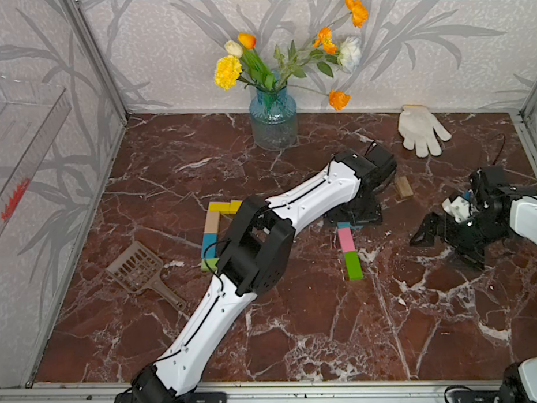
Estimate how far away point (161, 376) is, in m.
0.654
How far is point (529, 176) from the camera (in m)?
1.095
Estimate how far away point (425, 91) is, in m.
1.233
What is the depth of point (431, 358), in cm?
82.1
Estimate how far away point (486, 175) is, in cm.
76.7
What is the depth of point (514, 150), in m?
1.156
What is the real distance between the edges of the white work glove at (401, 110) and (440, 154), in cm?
16.9
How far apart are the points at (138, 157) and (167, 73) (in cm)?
24.3
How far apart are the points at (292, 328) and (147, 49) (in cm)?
77.3
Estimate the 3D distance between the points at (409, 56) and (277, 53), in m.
0.391
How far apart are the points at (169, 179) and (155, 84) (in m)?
0.288
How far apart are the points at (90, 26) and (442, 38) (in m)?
0.880
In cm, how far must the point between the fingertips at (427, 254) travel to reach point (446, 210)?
10.0
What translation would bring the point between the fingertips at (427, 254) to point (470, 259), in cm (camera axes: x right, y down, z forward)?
5.8, -1.0, -8.1
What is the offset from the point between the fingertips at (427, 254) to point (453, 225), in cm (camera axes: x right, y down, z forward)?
3.1, -7.3, -6.8
